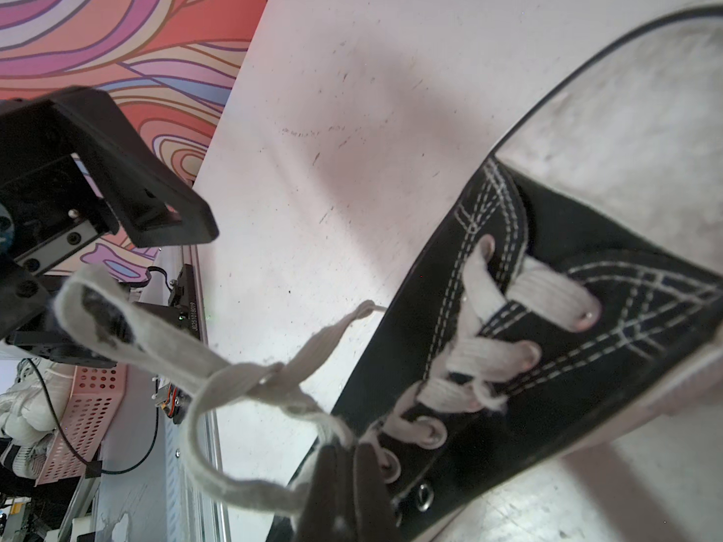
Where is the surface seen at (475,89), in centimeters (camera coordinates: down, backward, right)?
(-8.5, -16.9, 5.7)

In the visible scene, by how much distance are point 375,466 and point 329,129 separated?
24.2 cm

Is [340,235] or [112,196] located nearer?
[112,196]

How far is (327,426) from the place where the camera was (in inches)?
3.91

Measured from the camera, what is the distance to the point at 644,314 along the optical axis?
7.7cm

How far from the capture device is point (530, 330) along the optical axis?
3.39 inches

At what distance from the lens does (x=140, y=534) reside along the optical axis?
39.6 centimetres

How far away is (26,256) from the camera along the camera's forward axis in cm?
14.4

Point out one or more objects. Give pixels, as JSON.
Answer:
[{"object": "white lace", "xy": [249, 383]}]

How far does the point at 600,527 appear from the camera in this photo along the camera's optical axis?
10.3 centimetres

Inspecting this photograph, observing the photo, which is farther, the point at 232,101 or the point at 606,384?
the point at 232,101

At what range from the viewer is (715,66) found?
75 mm

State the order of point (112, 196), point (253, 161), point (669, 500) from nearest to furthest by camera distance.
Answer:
1. point (669, 500)
2. point (112, 196)
3. point (253, 161)

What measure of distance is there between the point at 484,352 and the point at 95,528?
803mm

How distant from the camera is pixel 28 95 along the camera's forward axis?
0.454 metres

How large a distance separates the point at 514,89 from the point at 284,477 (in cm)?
25.0

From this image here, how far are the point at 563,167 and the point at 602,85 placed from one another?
0.023 metres

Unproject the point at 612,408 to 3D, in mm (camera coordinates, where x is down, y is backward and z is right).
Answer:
(32, -84, 62)
